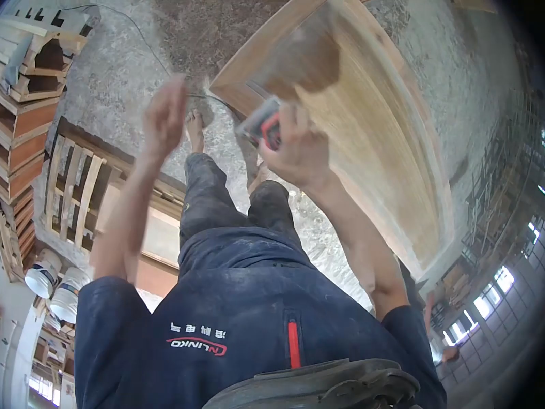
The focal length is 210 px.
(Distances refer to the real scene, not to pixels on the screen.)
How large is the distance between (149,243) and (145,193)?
101.4cm

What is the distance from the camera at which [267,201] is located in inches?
28.99

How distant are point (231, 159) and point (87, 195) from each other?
91.8cm

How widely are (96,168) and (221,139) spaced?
0.74 meters

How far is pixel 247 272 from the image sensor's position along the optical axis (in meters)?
0.29

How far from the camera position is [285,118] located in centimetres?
30.7

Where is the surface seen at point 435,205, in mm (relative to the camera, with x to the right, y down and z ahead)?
(801, -4, 795)

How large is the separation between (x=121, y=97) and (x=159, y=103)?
0.91m

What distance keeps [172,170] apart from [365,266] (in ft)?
3.67

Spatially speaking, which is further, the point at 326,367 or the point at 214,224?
the point at 214,224

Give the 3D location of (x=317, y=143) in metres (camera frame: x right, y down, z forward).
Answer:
(0.070, -0.093, 0.308)

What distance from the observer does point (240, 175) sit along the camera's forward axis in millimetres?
1226

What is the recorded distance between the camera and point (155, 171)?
0.30 metres

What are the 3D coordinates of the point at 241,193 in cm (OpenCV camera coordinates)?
(-19.0, -6.5, 129.3)

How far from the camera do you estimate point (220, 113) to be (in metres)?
1.01

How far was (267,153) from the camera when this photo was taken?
33.6 cm

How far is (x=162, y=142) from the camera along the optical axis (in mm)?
287

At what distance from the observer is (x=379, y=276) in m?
0.30

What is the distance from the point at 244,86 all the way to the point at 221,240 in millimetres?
340
